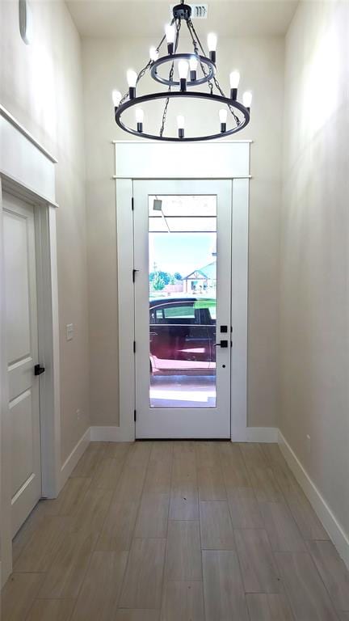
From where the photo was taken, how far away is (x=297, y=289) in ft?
9.46

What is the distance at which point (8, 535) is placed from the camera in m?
1.88

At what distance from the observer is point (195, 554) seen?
2047 mm

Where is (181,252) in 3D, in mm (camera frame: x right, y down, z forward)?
(64, -538, 3449)

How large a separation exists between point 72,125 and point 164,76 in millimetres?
1012

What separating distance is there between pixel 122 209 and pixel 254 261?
1313 mm

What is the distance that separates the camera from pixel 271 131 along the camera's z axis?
333cm

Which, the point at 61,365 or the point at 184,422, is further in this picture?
the point at 184,422

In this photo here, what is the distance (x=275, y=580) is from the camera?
186cm

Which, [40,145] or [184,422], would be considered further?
[184,422]

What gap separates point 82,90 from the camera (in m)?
3.31

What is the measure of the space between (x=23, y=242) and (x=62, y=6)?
1.95 m

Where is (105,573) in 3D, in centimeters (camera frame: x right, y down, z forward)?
(-36, 136, 191)

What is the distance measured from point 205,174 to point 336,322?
75.1 inches

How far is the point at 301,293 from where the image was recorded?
2.78 meters

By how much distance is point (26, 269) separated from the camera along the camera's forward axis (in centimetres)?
235

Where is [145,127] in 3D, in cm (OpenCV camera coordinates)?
(-26, -165, 334)

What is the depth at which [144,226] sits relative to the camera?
343 centimetres

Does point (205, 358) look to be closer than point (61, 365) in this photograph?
No

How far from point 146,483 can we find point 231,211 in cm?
241

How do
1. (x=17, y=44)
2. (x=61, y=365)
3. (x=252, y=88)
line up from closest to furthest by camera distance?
1. (x=17, y=44)
2. (x=61, y=365)
3. (x=252, y=88)

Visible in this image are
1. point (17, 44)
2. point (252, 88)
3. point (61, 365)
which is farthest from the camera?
point (252, 88)

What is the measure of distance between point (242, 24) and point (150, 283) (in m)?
2.31
